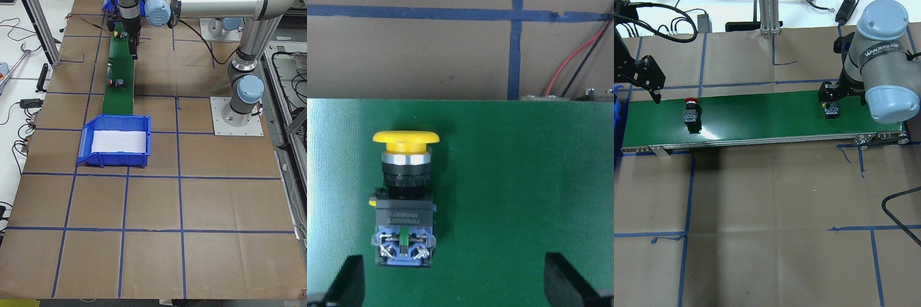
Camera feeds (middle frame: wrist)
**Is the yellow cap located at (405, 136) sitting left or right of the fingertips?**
Left.

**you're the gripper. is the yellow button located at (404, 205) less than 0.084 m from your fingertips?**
Yes.

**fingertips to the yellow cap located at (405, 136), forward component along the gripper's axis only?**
~24 mm.

